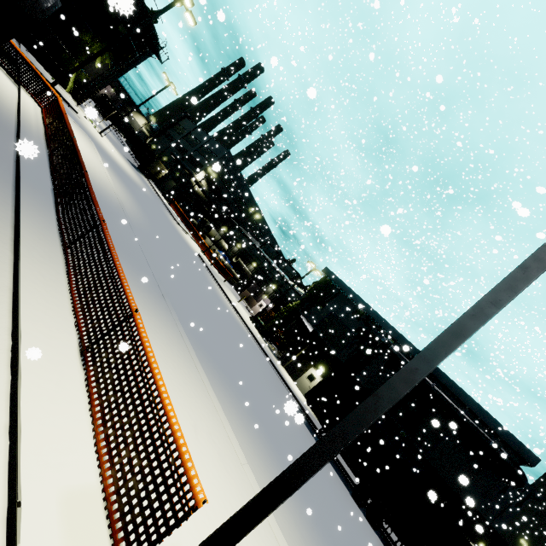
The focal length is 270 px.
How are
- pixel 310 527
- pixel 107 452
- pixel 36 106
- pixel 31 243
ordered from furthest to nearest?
pixel 36 106, pixel 310 527, pixel 31 243, pixel 107 452

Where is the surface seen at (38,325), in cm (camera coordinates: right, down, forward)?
(-350, 78, 408)

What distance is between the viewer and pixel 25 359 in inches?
138

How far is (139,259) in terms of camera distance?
10.7 meters

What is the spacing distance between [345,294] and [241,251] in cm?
2572

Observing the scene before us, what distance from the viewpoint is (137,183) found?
1212 inches

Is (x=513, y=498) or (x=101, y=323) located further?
(x=513, y=498)

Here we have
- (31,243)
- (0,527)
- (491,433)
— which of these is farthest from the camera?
(491,433)

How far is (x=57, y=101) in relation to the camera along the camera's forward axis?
13.5m

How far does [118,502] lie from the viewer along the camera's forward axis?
311cm

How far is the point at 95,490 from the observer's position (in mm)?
3131

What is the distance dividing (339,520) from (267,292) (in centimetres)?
3411

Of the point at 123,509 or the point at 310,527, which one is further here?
the point at 310,527

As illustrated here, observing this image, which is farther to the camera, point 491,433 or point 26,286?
point 491,433

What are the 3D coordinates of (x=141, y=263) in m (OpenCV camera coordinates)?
(-5.12, -0.38, 10.61)

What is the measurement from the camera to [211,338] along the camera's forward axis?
13.0 m

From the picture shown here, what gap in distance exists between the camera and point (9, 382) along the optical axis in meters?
3.30

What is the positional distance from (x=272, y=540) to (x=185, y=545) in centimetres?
276

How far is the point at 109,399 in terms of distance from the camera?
12.7ft

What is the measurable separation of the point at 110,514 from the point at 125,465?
450 mm

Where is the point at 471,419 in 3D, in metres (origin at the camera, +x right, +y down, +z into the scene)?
(14.70, 10.84, 20.23)

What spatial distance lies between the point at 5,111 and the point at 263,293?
3892 cm

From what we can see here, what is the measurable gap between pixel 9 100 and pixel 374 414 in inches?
650
